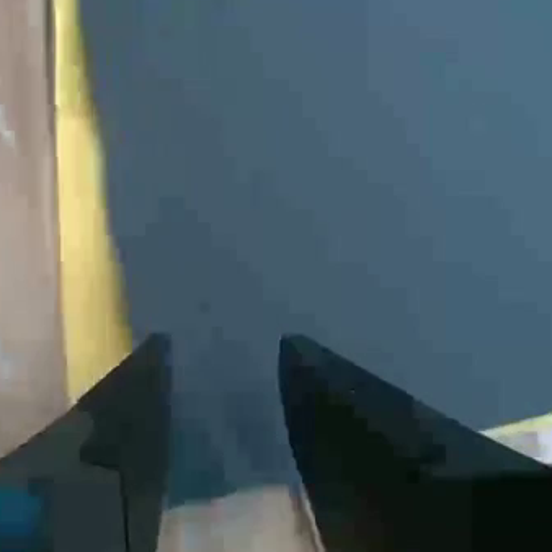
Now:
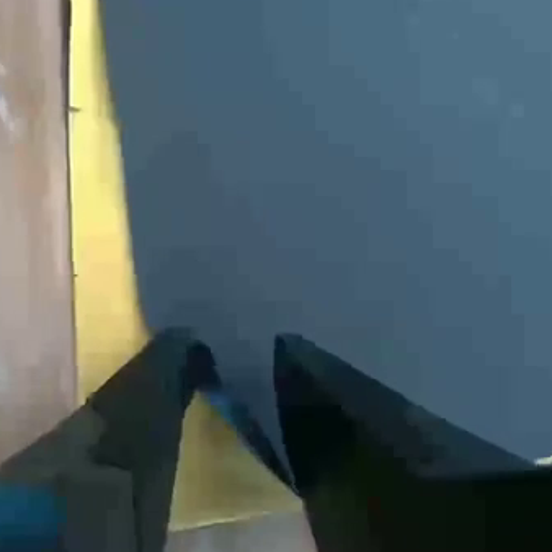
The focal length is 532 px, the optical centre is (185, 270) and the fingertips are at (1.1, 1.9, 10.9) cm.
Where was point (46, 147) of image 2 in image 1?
[37, 161]
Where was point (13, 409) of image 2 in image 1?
[17, 408]
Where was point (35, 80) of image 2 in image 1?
[27, 94]
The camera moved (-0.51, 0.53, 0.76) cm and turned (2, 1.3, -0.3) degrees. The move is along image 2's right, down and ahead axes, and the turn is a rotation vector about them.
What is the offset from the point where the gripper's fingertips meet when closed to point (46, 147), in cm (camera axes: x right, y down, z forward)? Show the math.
In image 1: (37, 161)
Lens distortion: small
With the camera's turn undone = (37, 161) rotated by (-2, -1.3, 0.3) degrees = (25, 179)
Disparity in y = 179 − 147 = 32 px
Pixels from centre = 179 − 270 = -91 px
Depth = (focal length × move down − pixels from centre × move ahead) ÷ disparity = (532 × 0.53 − (-91) × 0.76) ÷ 32 = (281.96 − (-69.16)) ÷ 32 = 351.12 ÷ 32 = 11.0 cm
Right of the camera = (x − centre x) × depth ÷ focal length = (46 − 185) × 11.0 ÷ 532 = -2.9 cm
Down from the camera = (y − centre y) × depth ÷ focal length = (147 − 270) × 11.0 ÷ 532 = -2.5 cm
Offset = (right, down, depth) − fingertips = (-2.9, -2.5, 11.0) − (1.1, 1.9, 10.9) = (-4.0, -4.4, 0.1) cm
Is that point where the fingertips would close? no
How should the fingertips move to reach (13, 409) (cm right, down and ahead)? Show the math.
In image 1: (17, 408)
Lens distortion: small
With the camera's turn undone = (17, 408) rotated by (-2, -1.3, 0.3) degrees = (1, 428)
Disparity in y = 428 − 409 = 19 px
Pixels from centre = 428 − 270 = 158 px
Depth = (focal length × move down − pixels from centre × move ahead) ÷ disparity = (532 × 0.53 − 158 × 0.76) ÷ 19 = (281.96 − 120.08) ÷ 19 = 161.88 ÷ 19 = 8.5 cm
Right of the camera = (x − centre x) × depth ÷ focal length = (13 − 185) × 8.5 ÷ 532 = -2.7 cm
Down from the camera = (y − centre y) × depth ÷ focal length = (409 − 270) × 8.5 ÷ 532 = 2.2 cm
Offset = (right, down, depth) − fingertips = (-2.7, 2.2, 8.5) − (1.1, 1.9, 10.9) = (-3.8, 0.3, -2.4) cm
Is that point where the fingertips would close? maybe
